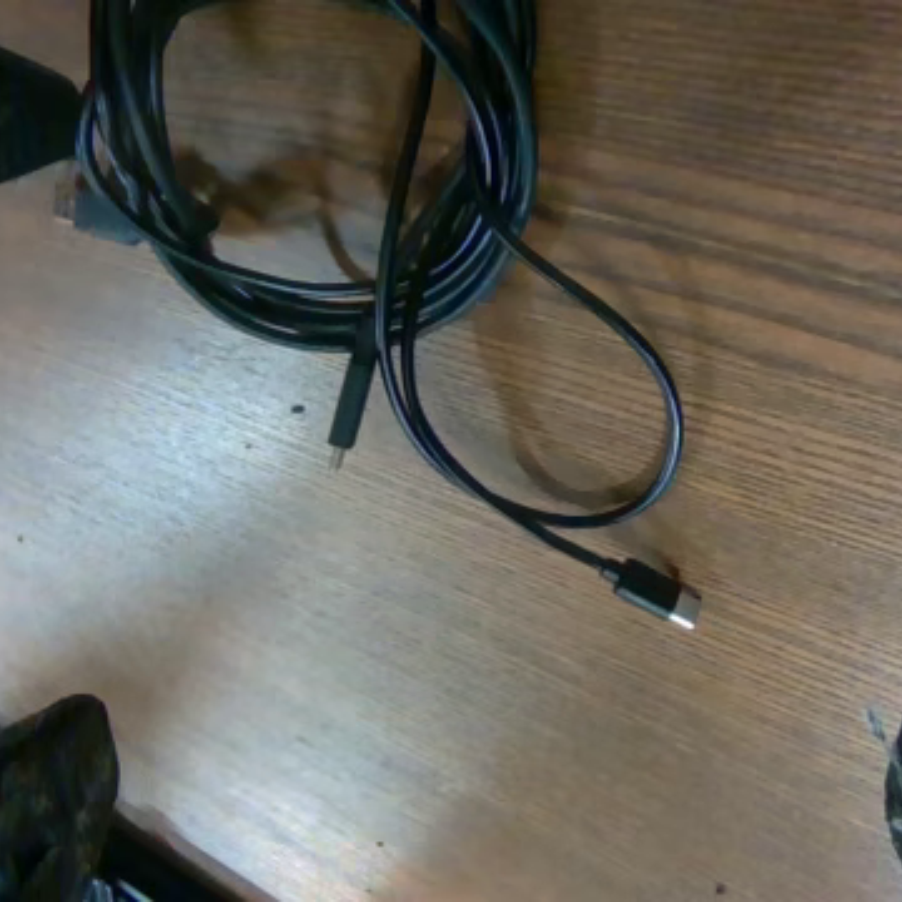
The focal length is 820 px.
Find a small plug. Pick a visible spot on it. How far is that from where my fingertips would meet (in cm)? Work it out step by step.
Where the fingertips would meet: pixel (507, 747), depth: about 9.5 cm
Small plug: pixel (647, 587), depth: about 21.3 cm
Forward = object depth - fingertip depth = 21.3 - 9.5 = 11.8 cm
Right of the fingertips: about 3.6 cm
Down from the fingertips: about 0.2 cm
Distance = sqrt(forward^2 + right^2 + down^2) = sqrt(11.8^2 + 3.6^2 + 0.2^2) = 12.3 cm
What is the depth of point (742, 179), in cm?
17.5
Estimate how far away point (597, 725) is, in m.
0.243
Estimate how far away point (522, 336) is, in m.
0.213
